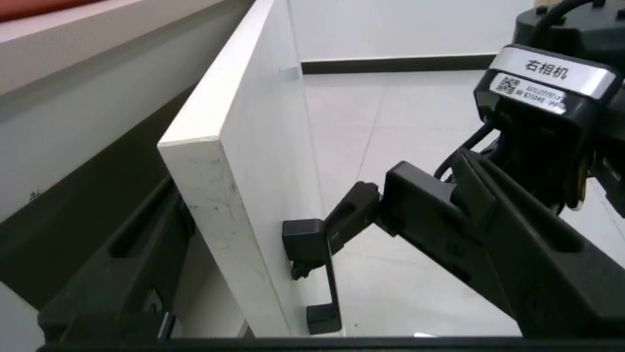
The spot at pixel (62, 45) sits 11.2 centimeters from the camera.
Going straight from the spot at pixel (157, 20) to the spot at pixel (62, 45) covers 4.9 centimeters.
The spot at pixel (157, 20) appears at a camera distance of 14.9 centimeters.
The spot at pixel (71, 50) sits 11.5 centimeters from the camera.
